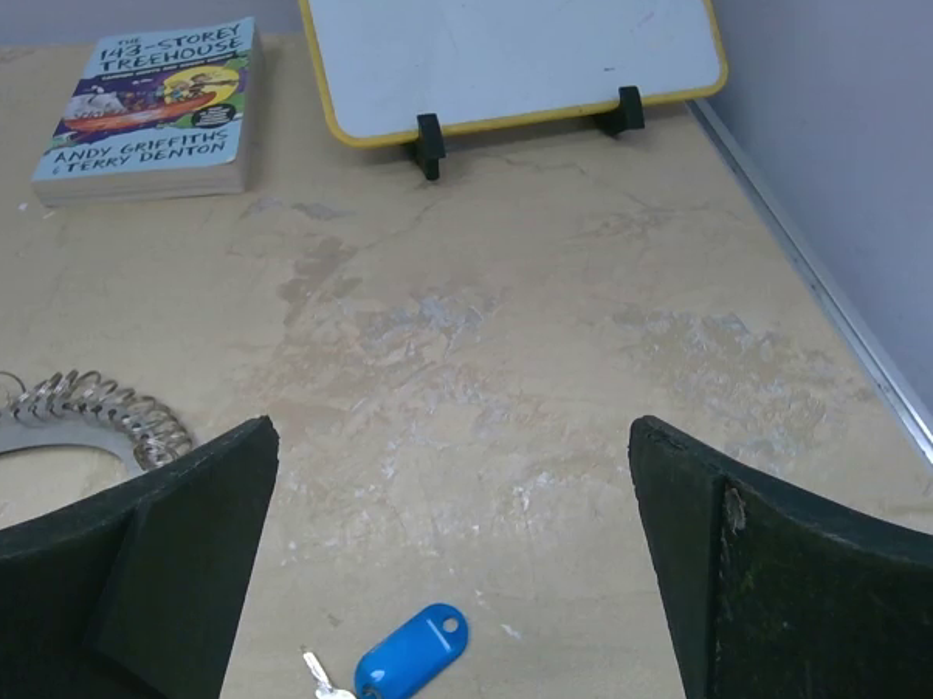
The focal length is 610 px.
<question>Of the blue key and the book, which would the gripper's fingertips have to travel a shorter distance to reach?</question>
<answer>The blue key.</answer>
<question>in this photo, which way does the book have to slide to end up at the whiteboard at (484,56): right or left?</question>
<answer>Right.</answer>
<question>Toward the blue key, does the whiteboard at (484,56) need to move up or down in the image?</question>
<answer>Down.</answer>
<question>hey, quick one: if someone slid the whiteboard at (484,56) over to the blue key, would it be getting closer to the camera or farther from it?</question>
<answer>Closer.</answer>
